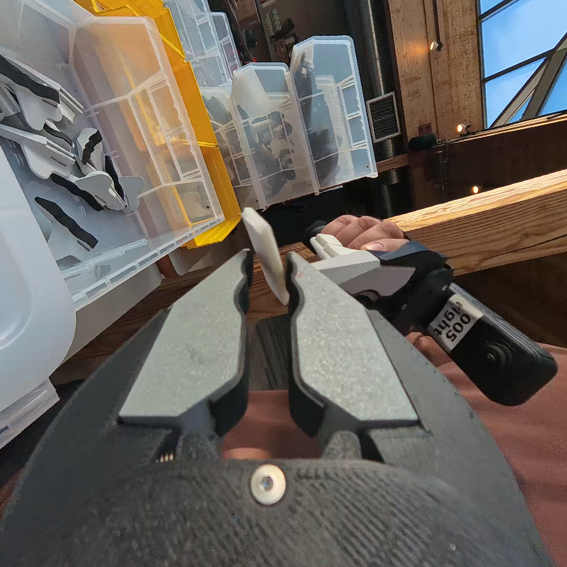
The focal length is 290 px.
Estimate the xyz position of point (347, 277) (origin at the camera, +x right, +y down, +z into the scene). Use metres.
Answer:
(0.038, -0.004, 0.175)

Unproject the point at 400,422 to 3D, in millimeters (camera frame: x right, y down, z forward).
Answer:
(25, 30, 65)

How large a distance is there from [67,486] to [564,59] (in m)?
5.917

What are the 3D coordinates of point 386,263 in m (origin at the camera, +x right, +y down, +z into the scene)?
(0.064, -0.013, 0.185)

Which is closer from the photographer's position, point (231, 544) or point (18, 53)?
point (231, 544)

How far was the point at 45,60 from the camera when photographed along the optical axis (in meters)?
0.437

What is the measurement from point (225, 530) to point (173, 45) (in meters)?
0.880

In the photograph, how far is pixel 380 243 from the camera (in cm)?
21.7

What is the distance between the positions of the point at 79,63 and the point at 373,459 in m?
0.699

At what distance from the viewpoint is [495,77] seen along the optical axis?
4.547 metres

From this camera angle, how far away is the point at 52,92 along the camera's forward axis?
0.375 m

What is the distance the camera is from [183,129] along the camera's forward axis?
51.1 cm

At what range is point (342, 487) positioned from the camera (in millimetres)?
50

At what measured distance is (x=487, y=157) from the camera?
3.568 meters

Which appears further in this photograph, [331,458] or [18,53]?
[18,53]

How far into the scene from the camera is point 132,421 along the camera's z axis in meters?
0.062

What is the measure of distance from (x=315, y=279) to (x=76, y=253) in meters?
0.425

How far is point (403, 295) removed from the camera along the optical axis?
0.226 metres

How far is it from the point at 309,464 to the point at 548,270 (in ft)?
13.574

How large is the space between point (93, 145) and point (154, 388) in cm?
54.6
